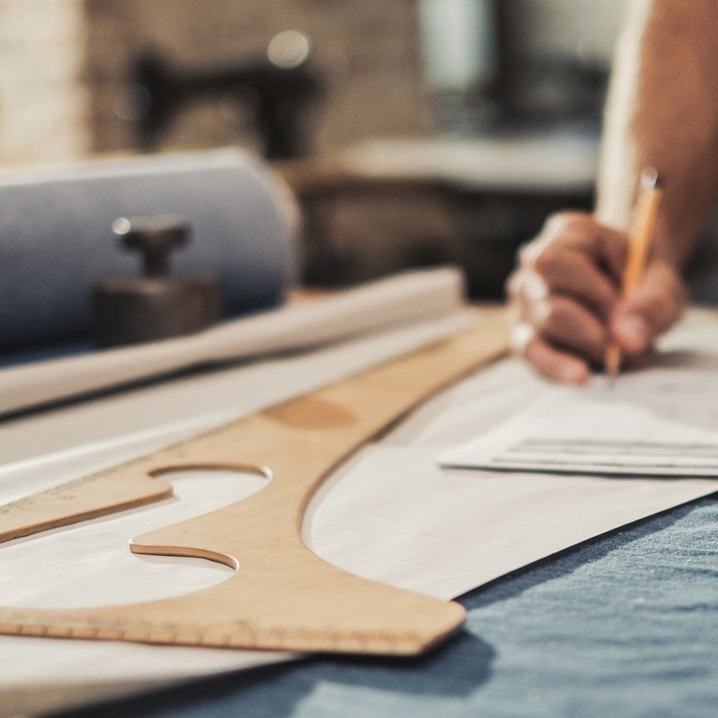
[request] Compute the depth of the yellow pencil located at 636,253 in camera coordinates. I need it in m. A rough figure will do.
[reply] 1.2 m
